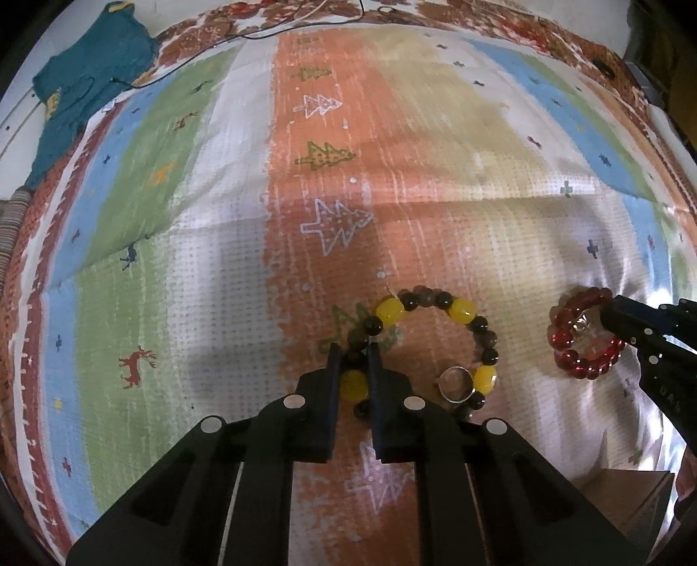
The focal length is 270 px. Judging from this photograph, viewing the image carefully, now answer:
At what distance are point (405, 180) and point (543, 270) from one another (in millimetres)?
109

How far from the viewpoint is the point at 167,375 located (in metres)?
0.119

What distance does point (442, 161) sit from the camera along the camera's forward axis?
6.71 inches

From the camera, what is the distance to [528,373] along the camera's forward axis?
122 mm

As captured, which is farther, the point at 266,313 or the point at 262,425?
the point at 266,313

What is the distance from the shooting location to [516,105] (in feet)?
0.678

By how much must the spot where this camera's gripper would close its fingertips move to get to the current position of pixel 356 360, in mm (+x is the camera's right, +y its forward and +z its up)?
(2, -9, 1)

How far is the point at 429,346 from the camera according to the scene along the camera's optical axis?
0.128 metres

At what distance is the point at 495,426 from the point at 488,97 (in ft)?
0.998

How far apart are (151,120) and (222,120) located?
13.9 cm

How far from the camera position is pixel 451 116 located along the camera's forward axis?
19.1cm

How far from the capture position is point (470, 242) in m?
0.147

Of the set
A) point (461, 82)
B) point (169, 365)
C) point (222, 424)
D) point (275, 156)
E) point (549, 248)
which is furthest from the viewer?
point (461, 82)

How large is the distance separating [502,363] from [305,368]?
0.104 metres

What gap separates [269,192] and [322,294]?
0.079m

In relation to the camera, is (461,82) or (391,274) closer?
(391,274)

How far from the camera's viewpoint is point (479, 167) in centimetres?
16.8

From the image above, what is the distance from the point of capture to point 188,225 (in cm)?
15.0

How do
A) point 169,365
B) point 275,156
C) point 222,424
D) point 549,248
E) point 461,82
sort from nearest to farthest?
point 222,424, point 169,365, point 549,248, point 275,156, point 461,82

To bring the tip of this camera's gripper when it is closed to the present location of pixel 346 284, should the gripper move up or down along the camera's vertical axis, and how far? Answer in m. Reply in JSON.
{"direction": "up", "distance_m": 0.036}

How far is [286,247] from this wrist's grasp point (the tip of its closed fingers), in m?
0.069

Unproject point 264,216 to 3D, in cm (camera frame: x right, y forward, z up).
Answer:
(-5.4, 15.2, 4.3)

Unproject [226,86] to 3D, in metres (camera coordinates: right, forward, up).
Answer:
(-0.147, 0.219, 0.233)

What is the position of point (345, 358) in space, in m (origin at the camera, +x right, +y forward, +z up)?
(-0.004, 0.122, -0.033)

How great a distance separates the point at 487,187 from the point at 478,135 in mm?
62

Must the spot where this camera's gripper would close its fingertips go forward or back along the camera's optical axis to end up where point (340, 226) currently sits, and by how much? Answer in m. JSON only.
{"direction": "forward", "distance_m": 0.020}

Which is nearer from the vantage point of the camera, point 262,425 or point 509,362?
point 262,425
